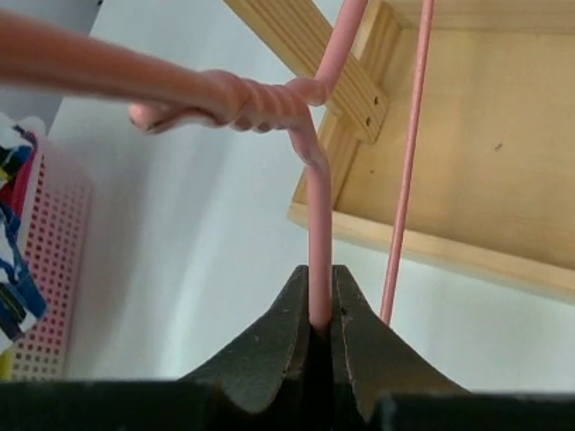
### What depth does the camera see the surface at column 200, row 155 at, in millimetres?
643 millimetres

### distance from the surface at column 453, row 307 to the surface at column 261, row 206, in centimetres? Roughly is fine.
23 centimetres

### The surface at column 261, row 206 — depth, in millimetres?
569 millimetres

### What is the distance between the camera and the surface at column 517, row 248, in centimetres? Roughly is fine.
41 centimetres

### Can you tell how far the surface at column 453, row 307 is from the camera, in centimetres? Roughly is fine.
43 centimetres

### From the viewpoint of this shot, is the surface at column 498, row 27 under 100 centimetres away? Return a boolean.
true

